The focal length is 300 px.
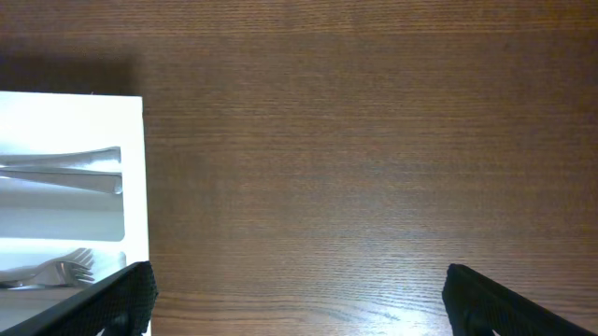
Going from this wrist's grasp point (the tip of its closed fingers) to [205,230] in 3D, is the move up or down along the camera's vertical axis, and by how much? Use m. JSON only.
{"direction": "down", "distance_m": 0.026}

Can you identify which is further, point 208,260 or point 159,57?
point 208,260

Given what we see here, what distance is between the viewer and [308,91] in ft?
0.905

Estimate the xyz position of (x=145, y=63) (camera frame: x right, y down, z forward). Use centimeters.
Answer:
(-13.6, -9.3, 27.2)

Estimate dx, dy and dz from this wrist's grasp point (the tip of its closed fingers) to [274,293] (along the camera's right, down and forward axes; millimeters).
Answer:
(-21, 90, 202)

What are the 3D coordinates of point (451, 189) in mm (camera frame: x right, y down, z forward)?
(148, 22, 287)

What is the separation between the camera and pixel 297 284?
296 mm

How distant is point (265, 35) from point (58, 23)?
0.185m

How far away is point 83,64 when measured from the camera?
0.891 ft

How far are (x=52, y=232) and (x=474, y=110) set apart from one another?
0.411 m

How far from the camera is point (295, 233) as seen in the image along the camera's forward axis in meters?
0.291

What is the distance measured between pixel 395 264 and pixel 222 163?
0.193m

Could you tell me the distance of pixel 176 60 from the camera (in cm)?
27.2

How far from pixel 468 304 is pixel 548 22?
12.25 inches

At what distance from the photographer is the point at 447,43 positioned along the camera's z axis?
0.893 feet

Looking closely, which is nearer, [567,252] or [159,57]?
[159,57]

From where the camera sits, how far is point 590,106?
0.918 ft

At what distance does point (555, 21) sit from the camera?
0.271 m

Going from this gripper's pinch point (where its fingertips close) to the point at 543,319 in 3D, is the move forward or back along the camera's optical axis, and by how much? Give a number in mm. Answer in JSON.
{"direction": "back", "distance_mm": 34}

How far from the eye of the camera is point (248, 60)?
27.2 cm

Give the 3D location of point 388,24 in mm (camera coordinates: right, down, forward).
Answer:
(82, -127, 270)

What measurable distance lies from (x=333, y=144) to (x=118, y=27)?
0.721ft

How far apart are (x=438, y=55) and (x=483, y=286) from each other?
9.88 inches

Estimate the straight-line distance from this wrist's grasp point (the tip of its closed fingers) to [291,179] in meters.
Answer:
0.191
